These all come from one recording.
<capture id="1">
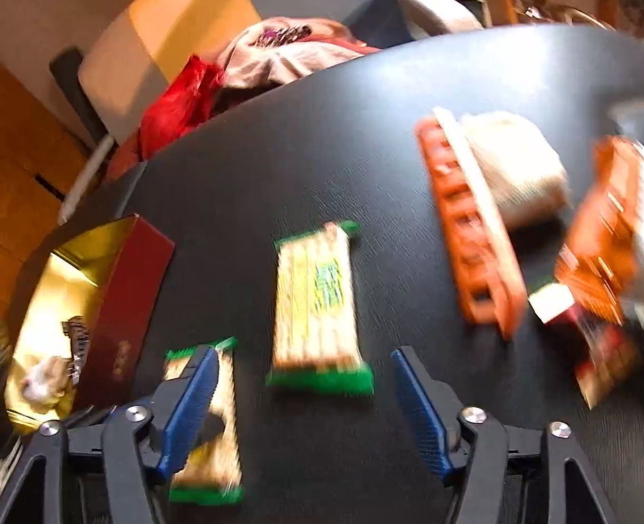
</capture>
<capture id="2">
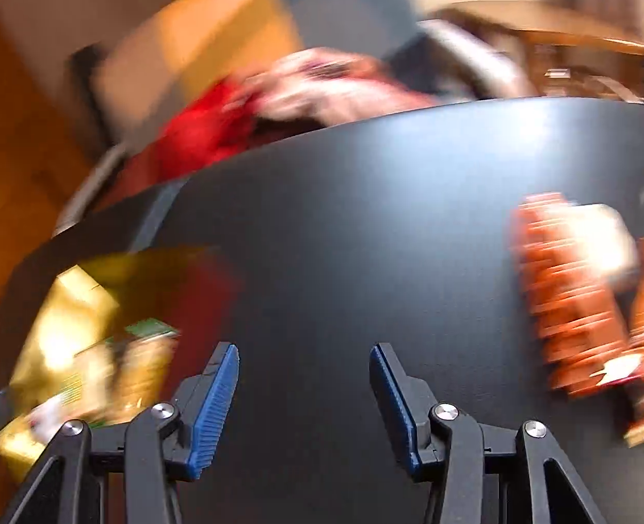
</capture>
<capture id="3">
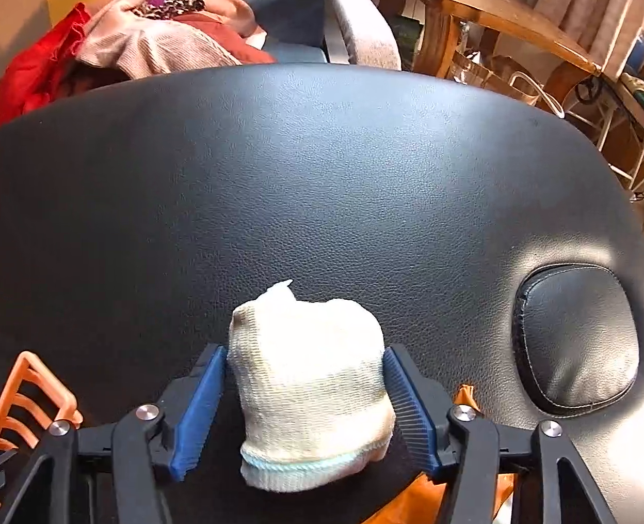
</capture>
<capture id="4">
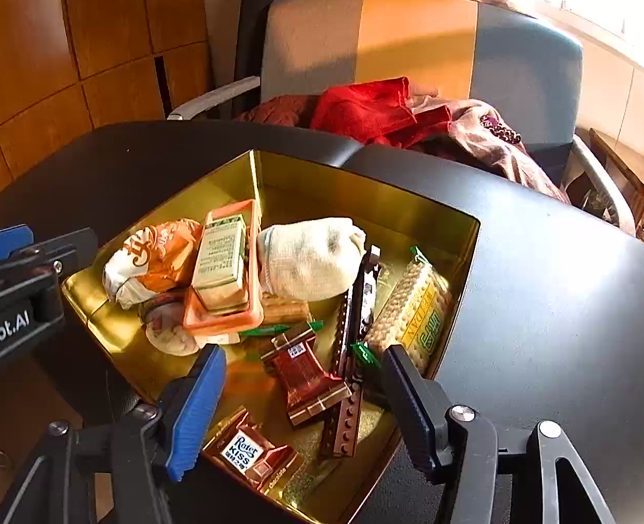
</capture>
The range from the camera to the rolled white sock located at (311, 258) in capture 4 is 0.20 meters.
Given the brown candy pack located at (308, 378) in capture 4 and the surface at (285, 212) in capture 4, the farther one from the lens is the surface at (285, 212) in capture 4.
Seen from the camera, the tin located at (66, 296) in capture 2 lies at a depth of 0.33 meters.
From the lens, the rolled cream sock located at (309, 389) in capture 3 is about 0.10 meters away.
